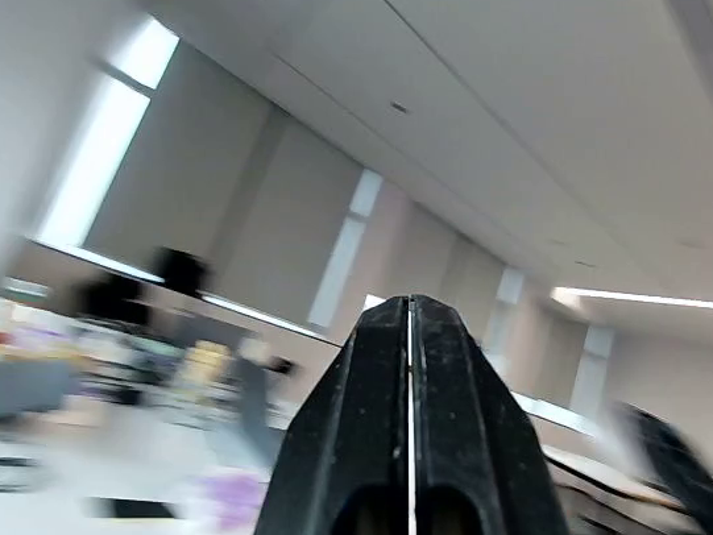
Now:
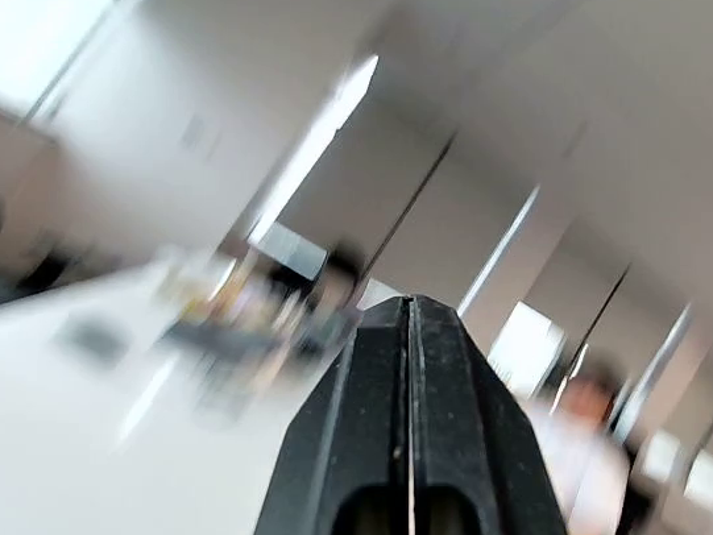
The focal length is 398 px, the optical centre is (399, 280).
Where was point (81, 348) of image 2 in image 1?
out of view
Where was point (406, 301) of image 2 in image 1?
on the gripper
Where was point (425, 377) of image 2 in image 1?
on the gripper
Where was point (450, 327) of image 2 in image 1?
on the gripper
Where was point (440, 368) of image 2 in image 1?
on the gripper
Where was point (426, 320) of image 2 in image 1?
on the gripper
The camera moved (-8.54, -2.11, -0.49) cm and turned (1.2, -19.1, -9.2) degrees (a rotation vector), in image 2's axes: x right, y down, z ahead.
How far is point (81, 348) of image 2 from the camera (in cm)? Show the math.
Match in image 1: out of view, so can't triangulate
Depth by eye ≈ 64.4 cm
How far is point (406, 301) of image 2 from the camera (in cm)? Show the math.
Match in image 1: it moves with the camera, so can't triangulate
Depth by eye ≈ 9.0 cm
